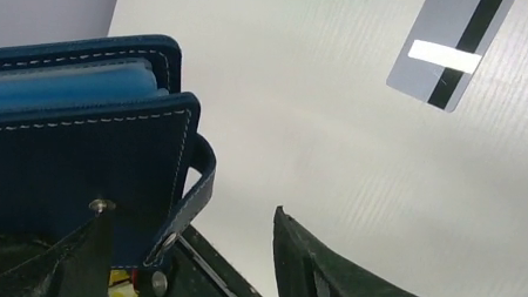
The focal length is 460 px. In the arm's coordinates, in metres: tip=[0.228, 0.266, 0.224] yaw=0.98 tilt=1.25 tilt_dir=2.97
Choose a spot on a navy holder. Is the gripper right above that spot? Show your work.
Navy holder: pixel (28, 137)
Spot straight below the gripper: (192, 224)
Gap right in the picture ≈ 0.012 m, ignoring height (the point only appears left of the landing spot because of the viewpoint)
Gap up in the picture ≈ 0.018 m
Picture right, in the arm's axes = (cos(yaw), sin(yaw)) = (cos(0.98), sin(0.98)) = (0.557, 0.830)
Picture up, in the arm's axes = (-sin(yaw), cos(yaw)) = (-0.830, 0.557)
Move = gap right * picture right + gap up * picture up = 0.012 * (0.557, 0.830) + 0.018 * (-0.830, 0.557) = (-0.008, 0.020) m
Goal = tip + move = (0.228, 0.266) + (-0.008, 0.020) = (0.220, 0.286) m
Length of the move = sqrt((-0.008)^2 + 0.020^2) = 0.022 m
Lined up (within 0.02 m)? 0.022 >= 0.02, so no
